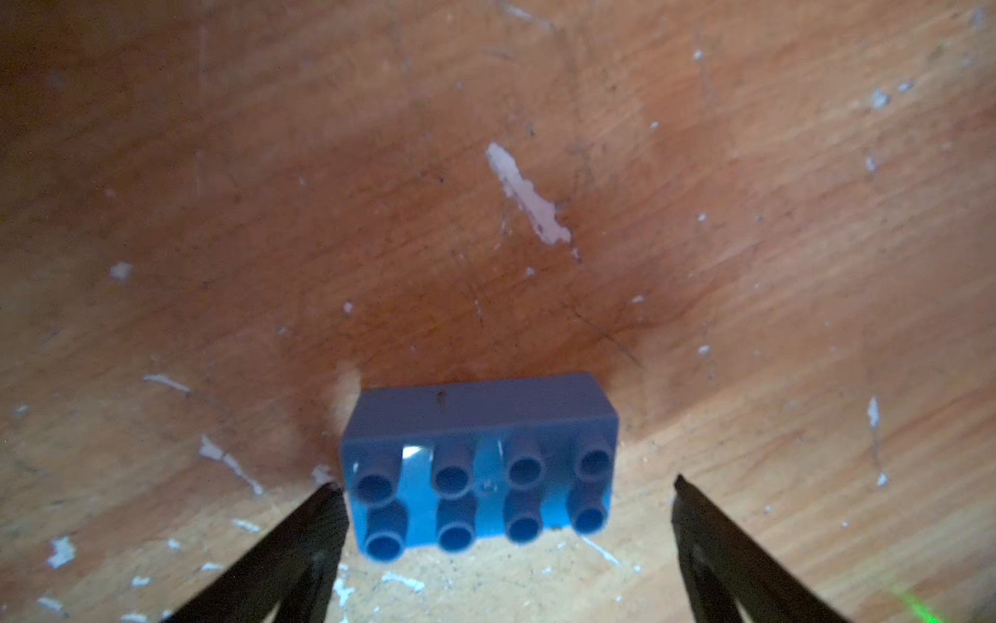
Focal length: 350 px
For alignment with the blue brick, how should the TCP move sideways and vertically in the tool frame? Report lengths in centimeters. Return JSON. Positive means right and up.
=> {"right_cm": -0.8, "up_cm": 2.4}
